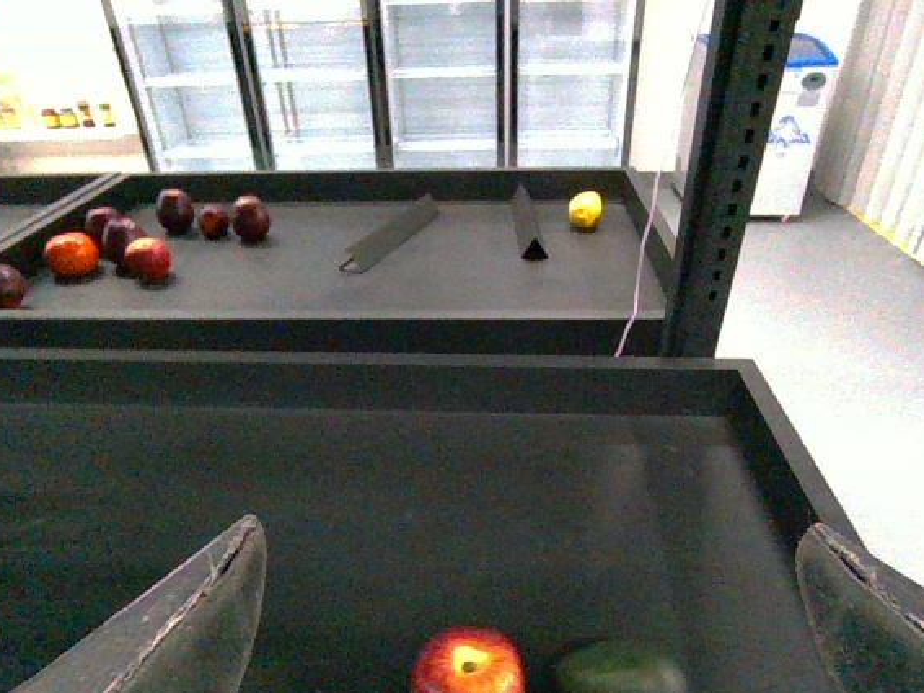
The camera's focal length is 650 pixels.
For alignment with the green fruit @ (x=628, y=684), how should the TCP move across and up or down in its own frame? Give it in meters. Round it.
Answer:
right 0.10, then down 0.33
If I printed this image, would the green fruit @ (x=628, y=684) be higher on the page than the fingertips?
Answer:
no
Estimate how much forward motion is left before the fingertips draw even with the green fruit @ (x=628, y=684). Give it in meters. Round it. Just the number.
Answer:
0.22
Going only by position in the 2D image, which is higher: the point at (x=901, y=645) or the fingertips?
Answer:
the fingertips
